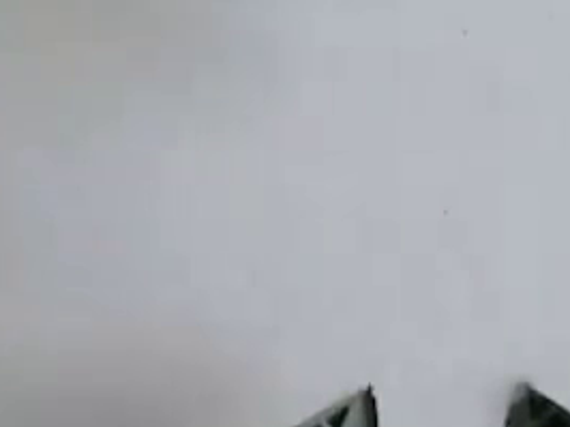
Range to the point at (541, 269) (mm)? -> 191
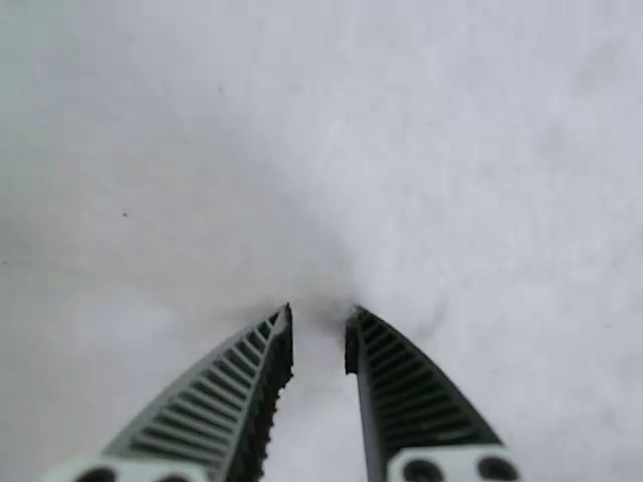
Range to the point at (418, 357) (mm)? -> 102
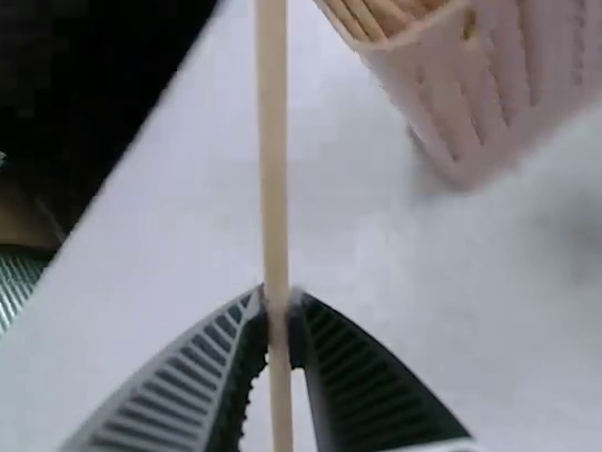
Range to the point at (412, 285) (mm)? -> 310
